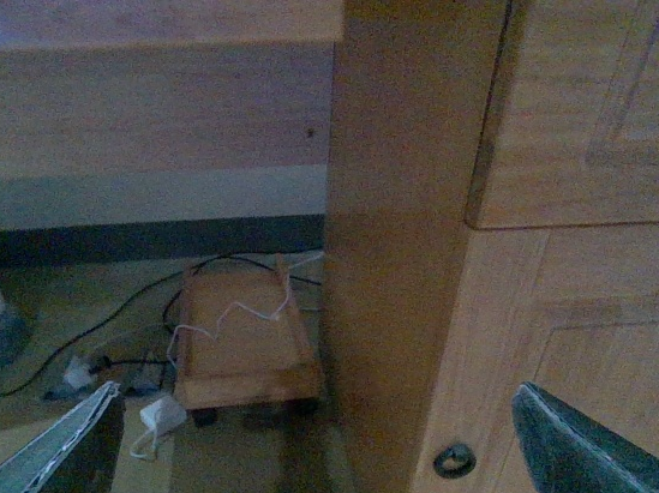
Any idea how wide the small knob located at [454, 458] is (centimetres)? Maybe 4.0 cm.
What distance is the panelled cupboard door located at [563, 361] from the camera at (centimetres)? I'd estimate 41.4 cm.
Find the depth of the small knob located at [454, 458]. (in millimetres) 469 mm.
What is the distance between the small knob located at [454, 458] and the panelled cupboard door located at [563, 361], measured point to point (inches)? Best guess: 5.5 in.
